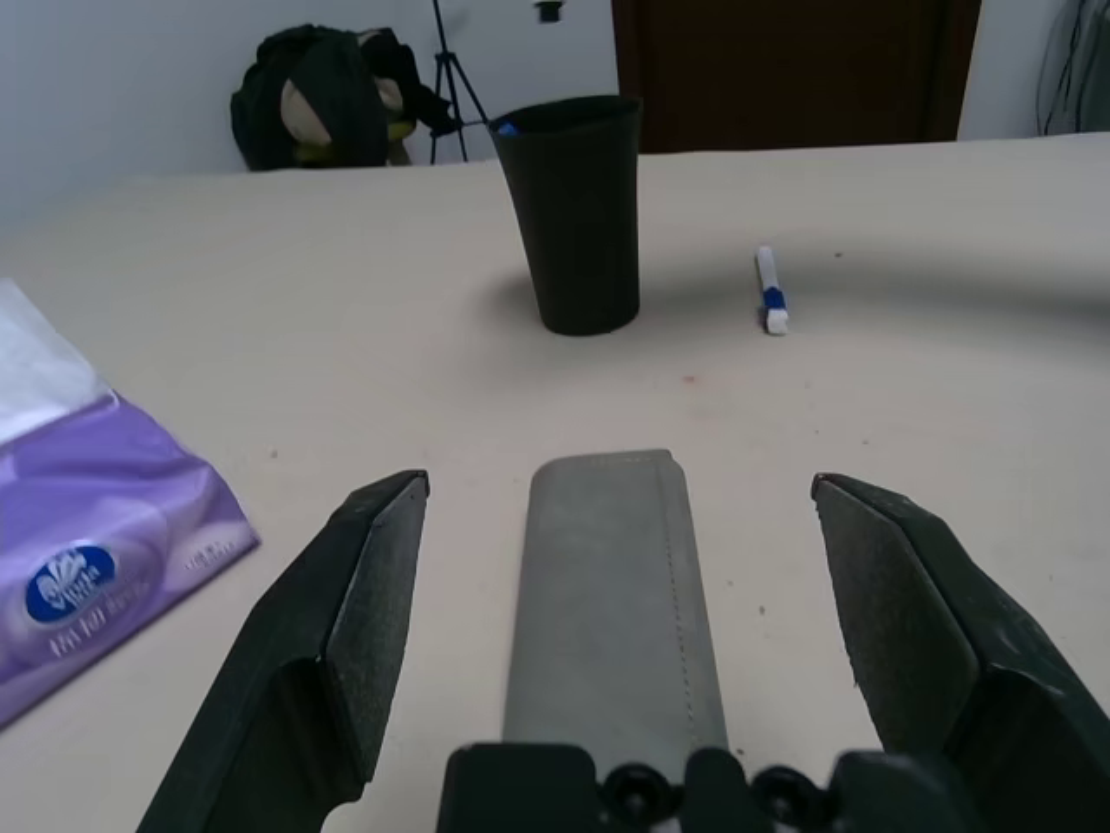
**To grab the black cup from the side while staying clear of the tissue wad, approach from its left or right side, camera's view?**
right

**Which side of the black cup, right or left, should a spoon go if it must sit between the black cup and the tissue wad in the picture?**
left

